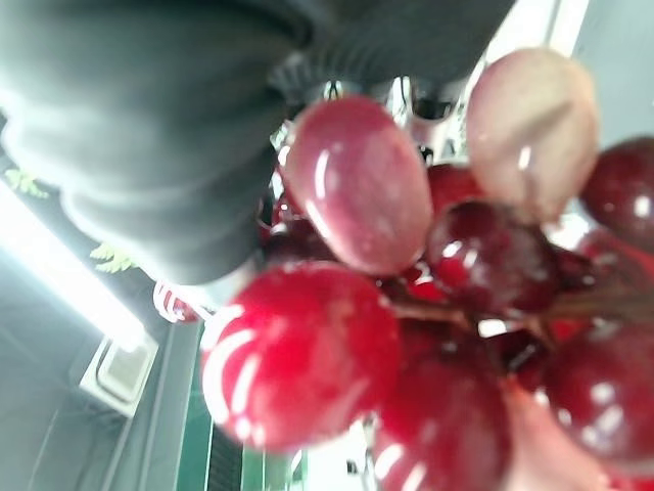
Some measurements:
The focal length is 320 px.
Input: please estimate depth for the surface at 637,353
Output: ~6.8 cm
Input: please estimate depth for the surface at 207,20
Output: ~4.6 cm
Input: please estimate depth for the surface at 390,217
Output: ~7.9 cm
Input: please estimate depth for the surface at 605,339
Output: ~7.3 cm
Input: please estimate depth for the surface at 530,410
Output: ~8.2 cm
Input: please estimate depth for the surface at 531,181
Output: ~8.5 cm
